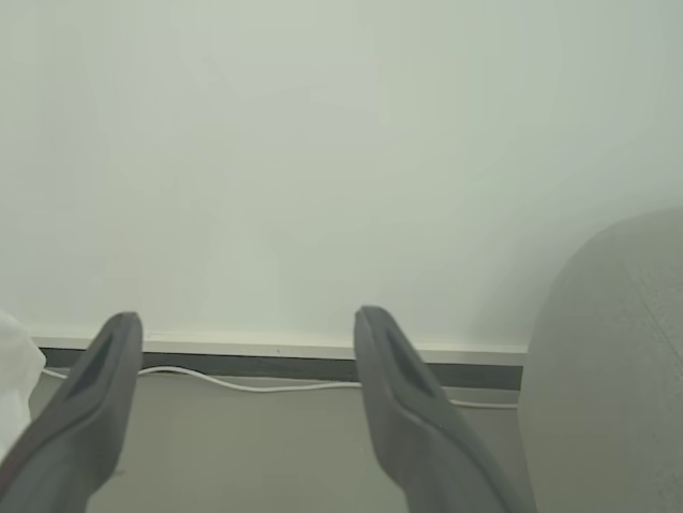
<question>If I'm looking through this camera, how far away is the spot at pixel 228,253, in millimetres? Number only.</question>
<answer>708</answer>
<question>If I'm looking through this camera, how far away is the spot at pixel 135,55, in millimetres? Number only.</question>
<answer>572</answer>
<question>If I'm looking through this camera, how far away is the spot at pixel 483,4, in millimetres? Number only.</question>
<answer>531</answer>
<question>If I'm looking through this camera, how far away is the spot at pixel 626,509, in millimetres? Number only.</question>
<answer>326</answer>
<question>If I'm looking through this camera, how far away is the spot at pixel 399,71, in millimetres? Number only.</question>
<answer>567</answer>
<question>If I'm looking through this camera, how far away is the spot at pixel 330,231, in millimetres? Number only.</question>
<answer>677</answer>
